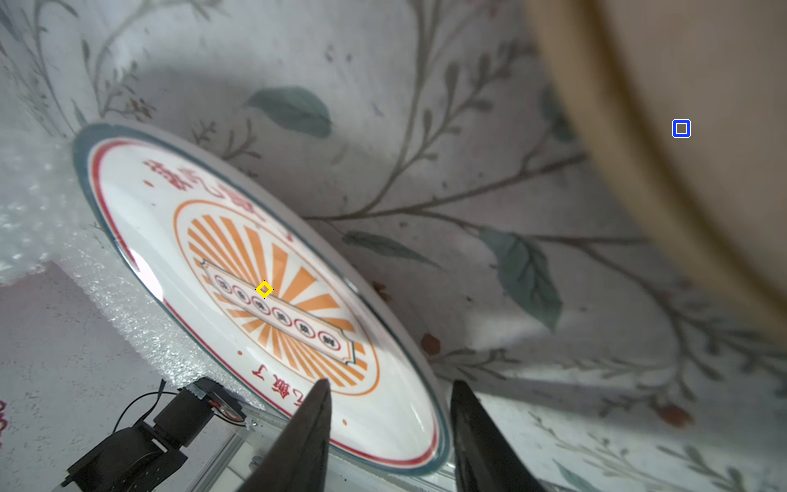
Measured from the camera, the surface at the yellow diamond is 11.9 centimeters away.
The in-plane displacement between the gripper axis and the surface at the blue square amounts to 4.1 centimeters to the right and 8.4 centimeters up.
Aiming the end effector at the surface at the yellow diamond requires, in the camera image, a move up.
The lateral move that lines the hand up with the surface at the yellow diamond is 5.5 centimeters to the left.
